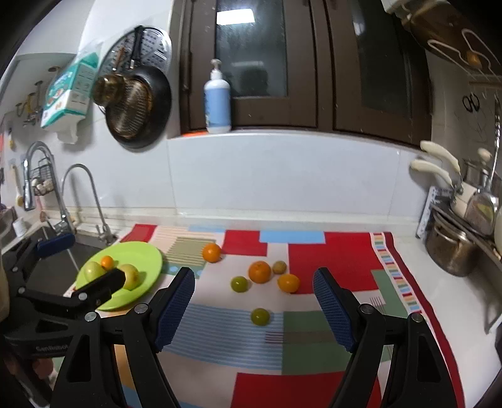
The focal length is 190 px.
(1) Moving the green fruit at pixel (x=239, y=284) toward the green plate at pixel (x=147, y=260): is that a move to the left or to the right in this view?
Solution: left
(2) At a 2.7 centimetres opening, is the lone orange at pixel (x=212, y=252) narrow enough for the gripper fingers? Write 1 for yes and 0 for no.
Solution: 0
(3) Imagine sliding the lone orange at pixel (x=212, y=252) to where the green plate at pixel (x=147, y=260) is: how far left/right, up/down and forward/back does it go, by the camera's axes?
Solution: 14.7 centimetres left, 2.5 centimetres down and 1.0 centimetres back
